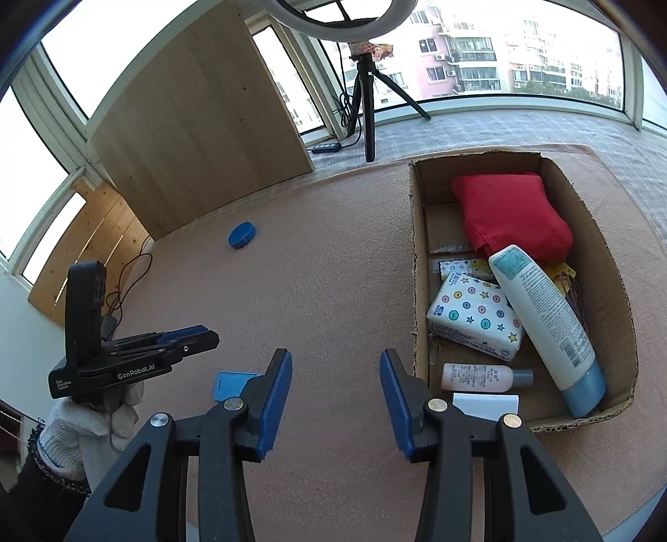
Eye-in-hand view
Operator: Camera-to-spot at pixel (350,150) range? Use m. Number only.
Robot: 0.436
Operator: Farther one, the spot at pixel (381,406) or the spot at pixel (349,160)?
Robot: spot at pixel (349,160)
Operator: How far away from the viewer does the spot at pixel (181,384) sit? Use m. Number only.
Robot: 0.285
